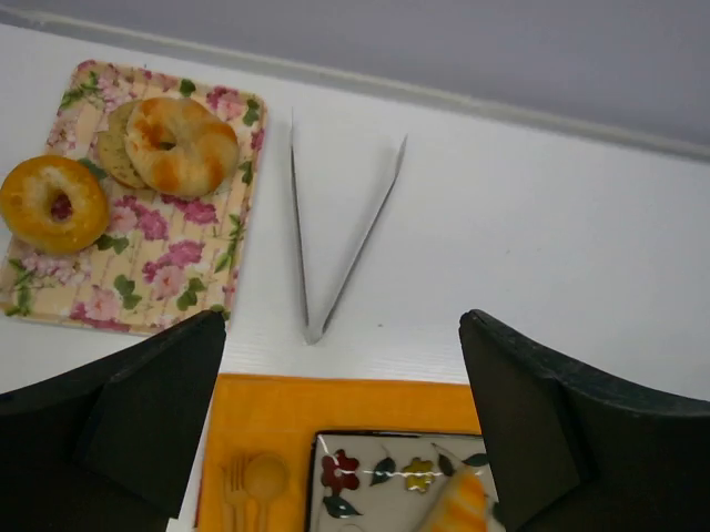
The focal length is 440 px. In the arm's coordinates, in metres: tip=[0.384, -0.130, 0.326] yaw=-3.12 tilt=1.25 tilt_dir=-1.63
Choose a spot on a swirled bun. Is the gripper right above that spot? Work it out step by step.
Swirled bun: pixel (181, 149)
Going straight down, the gripper lands at: (279, 393)
Error right in the image ≈ -0.113 m
Error up in the image ≈ 0.227 m
Image right, in the arm's axes = (cos(yaw), sin(yaw)) = (cos(-3.12), sin(-3.12)) = (-1.000, -0.022)
Image up, in the arm's axes = (-sin(yaw), cos(yaw)) = (0.022, -1.000)
Move = error right × image right + error up × image up = -0.113 × (-1.000, -0.022) + 0.227 × (0.022, -1.000) = (0.118, -0.225) m
New position = tip + move = (0.384, -0.130) + (0.118, -0.225) = (0.502, -0.355) m
Distance to move = √(0.118² + (-0.225)²) = 0.254 m
Lined up (within 0.02 m)? 0.254 ≥ 0.02, so no
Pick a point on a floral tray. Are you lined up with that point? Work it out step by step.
Floral tray: pixel (163, 265)
Going straight down, the gripper lands at: (279, 393)
Error right in the image ≈ -0.123 m
Error up in the image ≈ 0.124 m
Image right, in the arm's axes = (cos(yaw), sin(yaw)) = (cos(-3.12), sin(-3.12)) = (-1.000, -0.022)
Image up, in the arm's axes = (-sin(yaw), cos(yaw)) = (0.022, -1.000)
Move = error right × image right + error up × image up = -0.123 × (-1.000, -0.022) + 0.124 × (0.022, -1.000) = (0.126, -0.121) m
New position = tip + move = (0.384, -0.130) + (0.126, -0.121) = (0.510, -0.251) m
Distance to move = √(0.126² + (-0.121)²) = 0.175 m
Lined up (within 0.02 m)? 0.175 ≥ 0.02, so no
